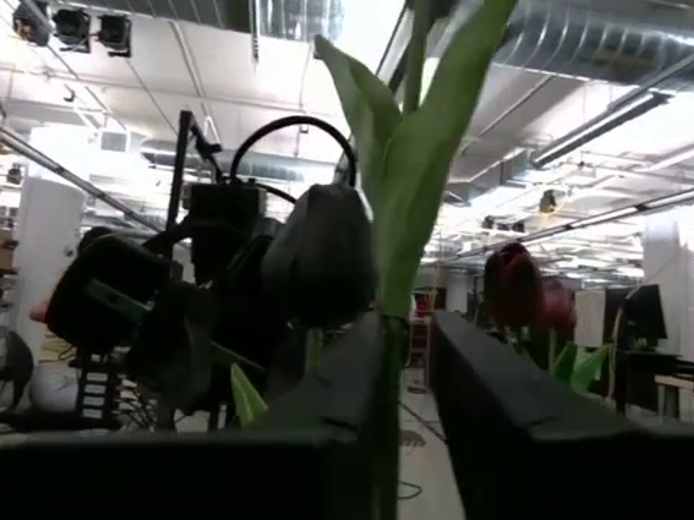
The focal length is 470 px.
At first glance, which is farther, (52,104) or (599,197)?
(599,197)

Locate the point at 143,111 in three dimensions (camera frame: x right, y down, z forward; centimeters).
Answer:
(-190.3, -139.0, 439.9)

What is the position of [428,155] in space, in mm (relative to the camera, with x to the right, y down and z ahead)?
(19, -25, 110)

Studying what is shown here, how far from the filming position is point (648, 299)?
3.67 m

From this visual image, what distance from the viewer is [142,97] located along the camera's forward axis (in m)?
4.17

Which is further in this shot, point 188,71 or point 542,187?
point 542,187

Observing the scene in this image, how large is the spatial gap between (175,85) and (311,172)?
1.51 meters

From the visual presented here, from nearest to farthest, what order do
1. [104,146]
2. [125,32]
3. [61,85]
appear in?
[125,32]
[61,85]
[104,146]

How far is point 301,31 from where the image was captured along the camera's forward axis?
103.21 inches

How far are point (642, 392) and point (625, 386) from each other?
0.17m

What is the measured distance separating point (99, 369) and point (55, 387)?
324mm

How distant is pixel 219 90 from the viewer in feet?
13.01

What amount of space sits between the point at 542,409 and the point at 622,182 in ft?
18.75

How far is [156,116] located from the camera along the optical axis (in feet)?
14.53

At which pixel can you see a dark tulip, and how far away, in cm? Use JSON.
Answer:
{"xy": [317, 252], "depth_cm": 14.1}

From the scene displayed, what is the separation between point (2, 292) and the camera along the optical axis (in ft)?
13.91

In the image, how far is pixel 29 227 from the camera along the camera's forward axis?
441.5 centimetres

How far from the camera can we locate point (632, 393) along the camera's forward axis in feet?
11.84
